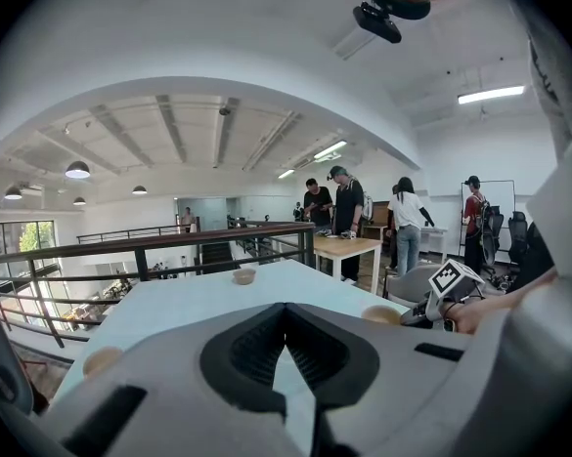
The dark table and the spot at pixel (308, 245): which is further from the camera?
not in frame
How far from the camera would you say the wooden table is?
roughly 1.51 meters
